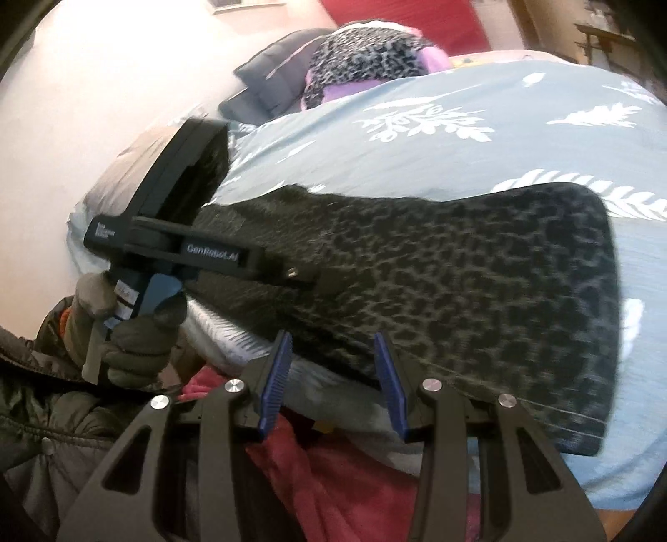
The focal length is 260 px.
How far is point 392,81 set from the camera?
566mm

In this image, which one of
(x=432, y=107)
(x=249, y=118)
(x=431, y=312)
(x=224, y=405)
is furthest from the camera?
(x=249, y=118)

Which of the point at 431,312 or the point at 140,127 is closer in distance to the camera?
the point at 431,312

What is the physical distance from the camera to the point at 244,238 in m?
0.363

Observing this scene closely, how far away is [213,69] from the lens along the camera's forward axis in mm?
1118

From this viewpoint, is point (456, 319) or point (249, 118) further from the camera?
point (249, 118)

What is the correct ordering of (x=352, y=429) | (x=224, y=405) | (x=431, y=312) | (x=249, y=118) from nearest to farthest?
(x=224, y=405), (x=431, y=312), (x=352, y=429), (x=249, y=118)

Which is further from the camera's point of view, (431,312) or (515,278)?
(431,312)

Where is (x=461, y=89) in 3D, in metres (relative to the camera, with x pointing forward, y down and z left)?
(0.415, -0.418, -0.302)

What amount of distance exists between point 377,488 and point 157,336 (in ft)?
0.636

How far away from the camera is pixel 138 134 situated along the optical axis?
2.893 ft

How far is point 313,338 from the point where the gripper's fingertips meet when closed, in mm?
45

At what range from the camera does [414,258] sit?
15.9cm

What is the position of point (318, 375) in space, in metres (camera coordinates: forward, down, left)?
(0.179, 0.075, 0.008)

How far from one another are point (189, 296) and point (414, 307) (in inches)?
12.24

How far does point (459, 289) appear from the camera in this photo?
0.413ft

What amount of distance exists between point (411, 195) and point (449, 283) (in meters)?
0.169

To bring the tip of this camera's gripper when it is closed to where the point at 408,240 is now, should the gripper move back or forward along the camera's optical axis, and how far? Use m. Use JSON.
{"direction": "forward", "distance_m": 0.041}

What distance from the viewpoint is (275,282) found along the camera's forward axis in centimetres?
15.4

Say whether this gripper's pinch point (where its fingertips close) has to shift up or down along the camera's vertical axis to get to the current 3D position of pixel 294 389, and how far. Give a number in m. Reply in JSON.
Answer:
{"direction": "down", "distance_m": 0.058}

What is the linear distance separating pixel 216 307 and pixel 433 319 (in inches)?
9.40

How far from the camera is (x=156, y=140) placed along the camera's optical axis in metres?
0.662

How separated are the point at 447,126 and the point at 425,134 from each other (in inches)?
1.80

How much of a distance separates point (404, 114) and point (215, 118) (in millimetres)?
1217

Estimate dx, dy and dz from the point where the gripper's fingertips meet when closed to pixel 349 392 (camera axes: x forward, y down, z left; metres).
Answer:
(0.026, 0.041, -0.012)

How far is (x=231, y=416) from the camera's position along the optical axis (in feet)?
0.211

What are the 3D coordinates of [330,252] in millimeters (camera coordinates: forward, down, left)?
(213, -17, -1)
